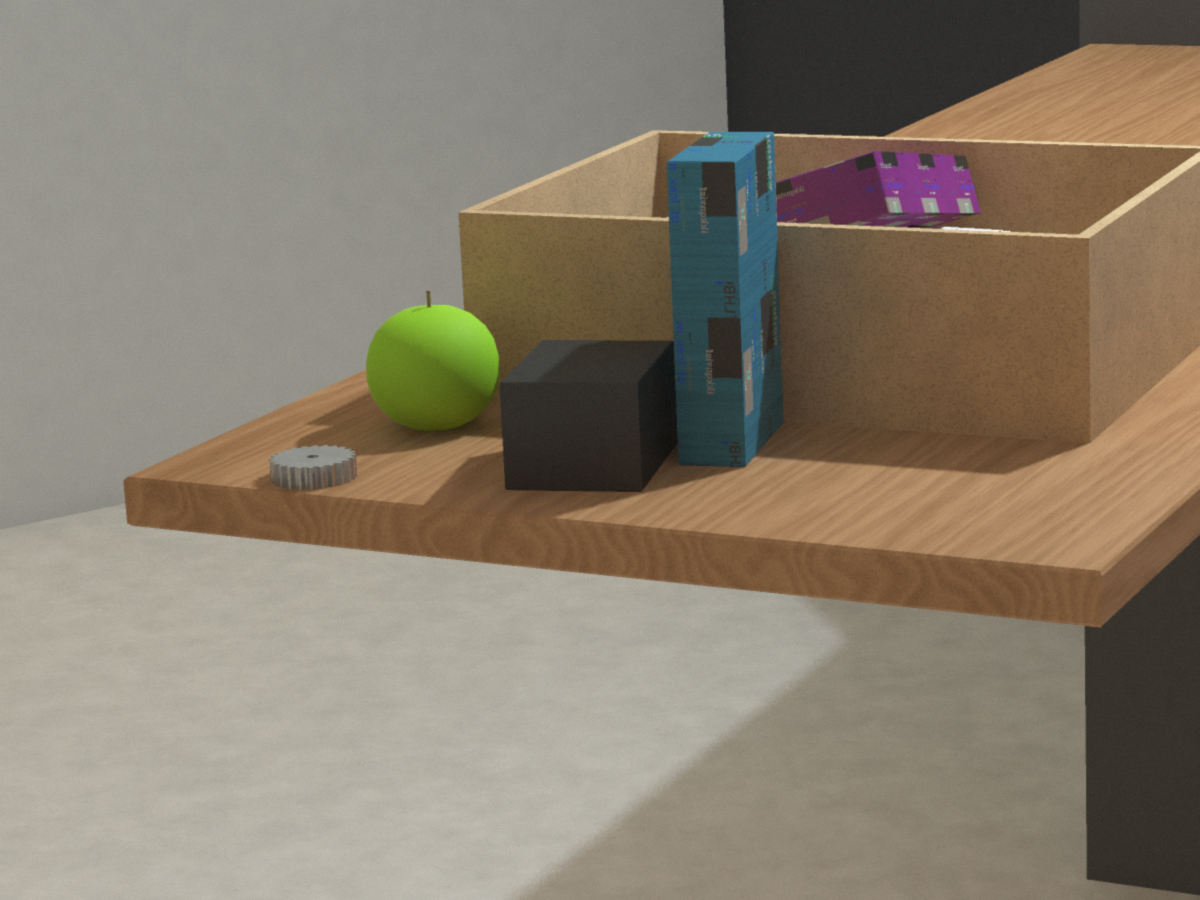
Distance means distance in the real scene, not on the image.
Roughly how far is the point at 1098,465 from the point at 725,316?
0.739 feet

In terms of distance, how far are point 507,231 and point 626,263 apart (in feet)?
0.27

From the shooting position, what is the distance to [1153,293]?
1.99 m

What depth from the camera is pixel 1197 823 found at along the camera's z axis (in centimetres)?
357.4

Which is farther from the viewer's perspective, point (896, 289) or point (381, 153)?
point (381, 153)

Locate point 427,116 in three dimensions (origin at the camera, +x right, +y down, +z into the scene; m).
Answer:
(-0.292, -0.564, 5.532)

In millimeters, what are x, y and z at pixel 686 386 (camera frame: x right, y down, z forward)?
(49, -36, 1860)

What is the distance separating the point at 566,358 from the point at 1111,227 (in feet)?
1.06

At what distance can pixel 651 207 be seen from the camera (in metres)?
2.26

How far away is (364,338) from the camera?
18.198ft

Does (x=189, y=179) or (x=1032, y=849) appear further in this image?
(x=189, y=179)

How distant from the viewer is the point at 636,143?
2.23 metres

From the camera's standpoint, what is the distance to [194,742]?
4.22 meters

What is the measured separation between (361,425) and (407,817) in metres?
1.99

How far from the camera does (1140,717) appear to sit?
3.57m

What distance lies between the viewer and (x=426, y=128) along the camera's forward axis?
217.94 inches

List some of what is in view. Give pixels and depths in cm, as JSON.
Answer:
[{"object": "gear", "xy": [313, 467], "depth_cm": 185.9}]

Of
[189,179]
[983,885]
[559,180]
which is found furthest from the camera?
[189,179]
